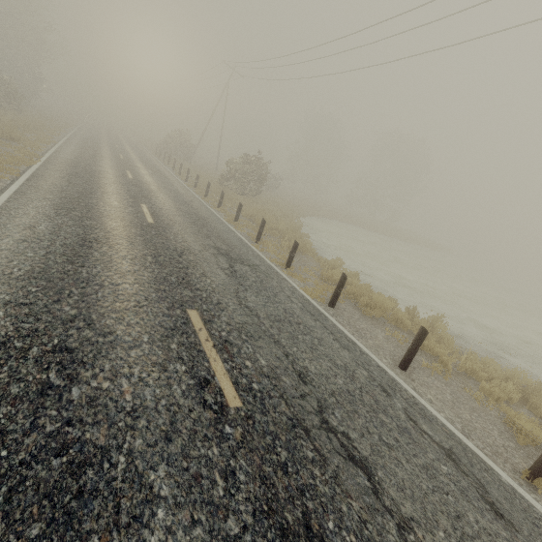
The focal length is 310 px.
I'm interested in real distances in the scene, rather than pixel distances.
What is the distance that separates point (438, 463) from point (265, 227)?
40.1ft

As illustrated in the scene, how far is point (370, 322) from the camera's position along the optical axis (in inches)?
343

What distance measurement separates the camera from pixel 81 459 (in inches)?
102

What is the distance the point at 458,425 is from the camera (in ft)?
17.9

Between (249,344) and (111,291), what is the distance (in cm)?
249

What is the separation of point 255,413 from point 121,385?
1.58 m

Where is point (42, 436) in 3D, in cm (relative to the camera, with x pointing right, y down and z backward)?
(-203, 147, -266)

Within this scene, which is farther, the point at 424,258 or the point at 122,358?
the point at 424,258

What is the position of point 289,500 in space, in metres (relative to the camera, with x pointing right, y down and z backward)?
(0.17, 2.14, -2.88)

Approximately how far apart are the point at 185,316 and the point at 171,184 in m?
14.9

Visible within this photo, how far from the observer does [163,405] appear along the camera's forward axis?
339 centimetres

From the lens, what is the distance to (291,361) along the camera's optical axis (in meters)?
5.08

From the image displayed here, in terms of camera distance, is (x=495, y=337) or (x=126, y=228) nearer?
(x=126, y=228)

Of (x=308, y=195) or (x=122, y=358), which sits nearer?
(x=122, y=358)

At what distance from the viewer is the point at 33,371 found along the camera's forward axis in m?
3.25

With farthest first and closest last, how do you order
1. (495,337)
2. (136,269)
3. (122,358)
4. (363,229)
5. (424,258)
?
(363,229) > (424,258) > (495,337) > (136,269) > (122,358)

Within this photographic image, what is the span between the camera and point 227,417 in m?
3.53

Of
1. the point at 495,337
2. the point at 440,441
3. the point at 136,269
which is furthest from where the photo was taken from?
the point at 495,337

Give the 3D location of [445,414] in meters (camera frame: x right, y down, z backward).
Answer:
(3.11, 2.57, -5.63)

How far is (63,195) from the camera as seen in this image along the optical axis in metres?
9.35

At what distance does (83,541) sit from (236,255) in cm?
785

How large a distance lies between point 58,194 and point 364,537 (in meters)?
10.9

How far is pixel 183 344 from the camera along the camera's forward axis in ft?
14.8
